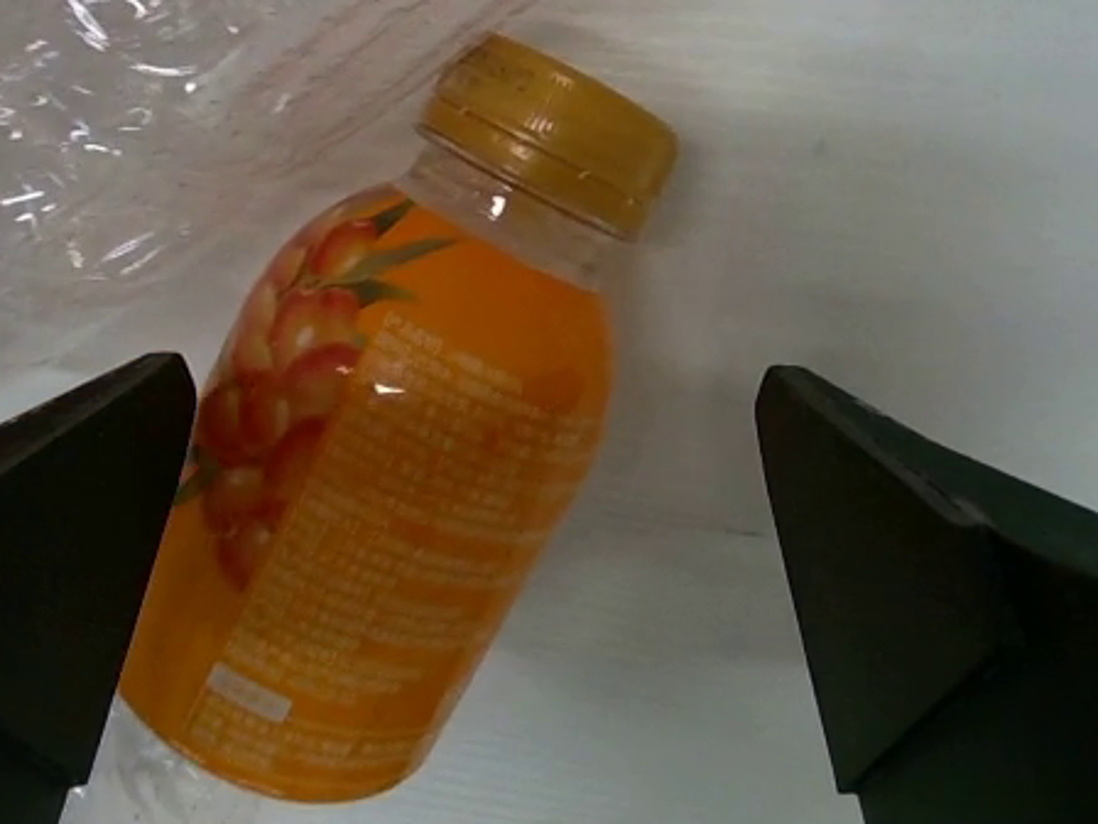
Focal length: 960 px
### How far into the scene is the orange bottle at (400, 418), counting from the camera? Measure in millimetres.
130

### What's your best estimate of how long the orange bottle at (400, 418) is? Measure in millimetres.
114

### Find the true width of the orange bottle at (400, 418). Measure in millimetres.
58

